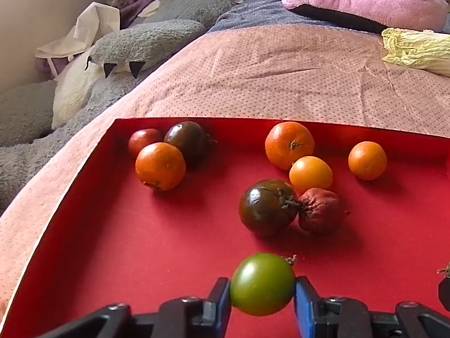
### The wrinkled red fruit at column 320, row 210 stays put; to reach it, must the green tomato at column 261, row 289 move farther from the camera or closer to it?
farther

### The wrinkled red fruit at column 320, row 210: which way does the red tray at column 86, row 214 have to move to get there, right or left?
right

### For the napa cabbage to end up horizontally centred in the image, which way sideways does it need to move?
left

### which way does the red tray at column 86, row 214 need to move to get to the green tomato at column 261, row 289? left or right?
right

